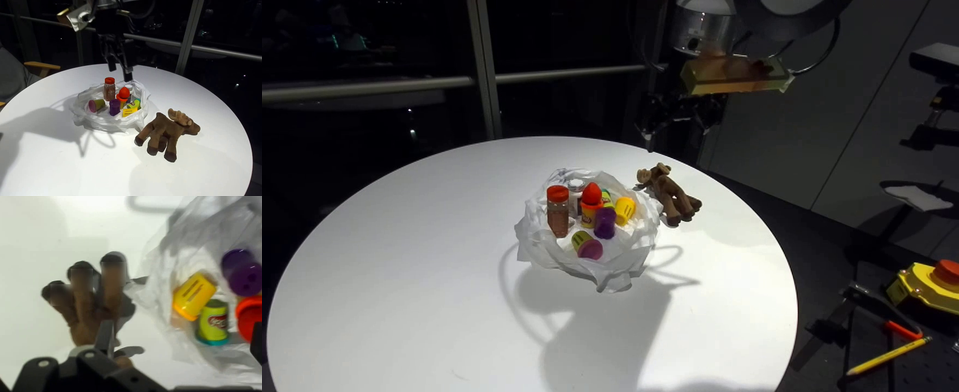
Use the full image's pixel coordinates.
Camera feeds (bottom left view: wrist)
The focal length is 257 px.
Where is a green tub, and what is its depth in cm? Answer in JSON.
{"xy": [213, 323], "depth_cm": 36.5}
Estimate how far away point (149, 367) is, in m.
0.477
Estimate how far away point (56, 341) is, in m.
0.461
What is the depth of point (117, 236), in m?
0.356
